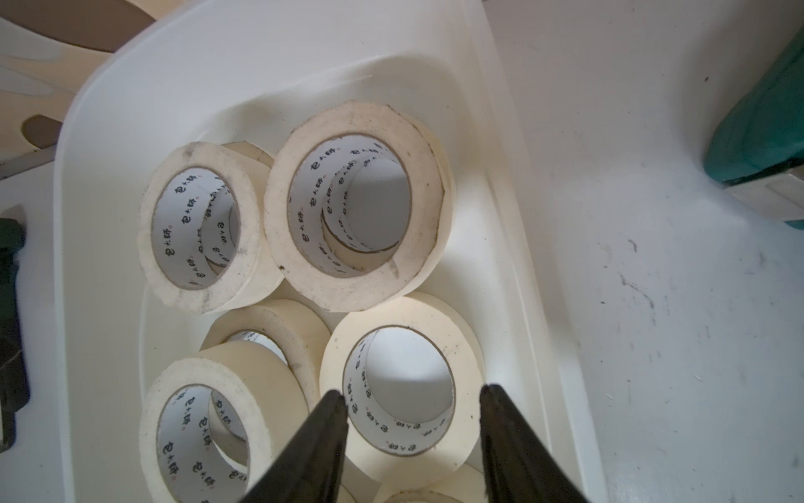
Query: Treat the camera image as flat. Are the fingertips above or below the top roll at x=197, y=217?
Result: Below.
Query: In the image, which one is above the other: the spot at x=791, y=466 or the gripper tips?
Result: The gripper tips.
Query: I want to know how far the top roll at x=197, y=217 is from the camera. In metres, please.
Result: Approximately 0.235 m.
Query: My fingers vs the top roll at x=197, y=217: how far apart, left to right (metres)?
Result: Left 0.177 m.
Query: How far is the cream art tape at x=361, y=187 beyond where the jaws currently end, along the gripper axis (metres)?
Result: Approximately 0.171 m.
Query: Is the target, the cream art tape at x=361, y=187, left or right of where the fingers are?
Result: Left.
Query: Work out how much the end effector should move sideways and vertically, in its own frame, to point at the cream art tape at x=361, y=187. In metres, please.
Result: Left 0.039 m; up 0.024 m.
